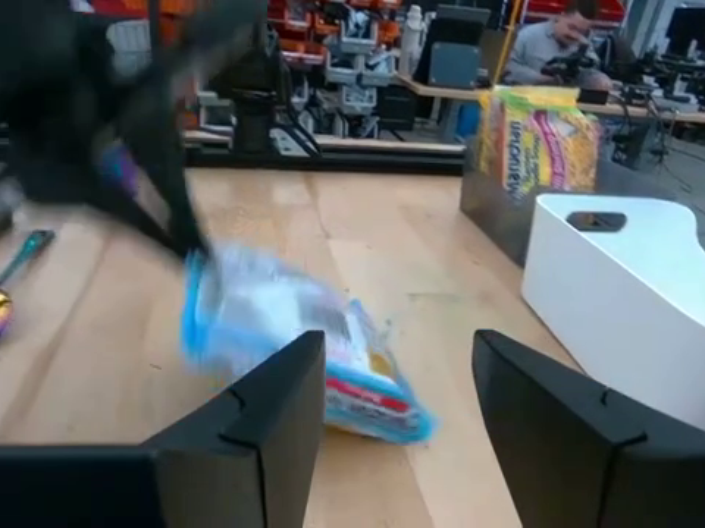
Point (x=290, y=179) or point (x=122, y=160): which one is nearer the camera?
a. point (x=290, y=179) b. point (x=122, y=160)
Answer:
b.
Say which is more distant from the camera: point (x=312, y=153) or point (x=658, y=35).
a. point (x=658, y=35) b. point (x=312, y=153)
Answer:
a.
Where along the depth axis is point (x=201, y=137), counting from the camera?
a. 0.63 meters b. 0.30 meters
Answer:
a.
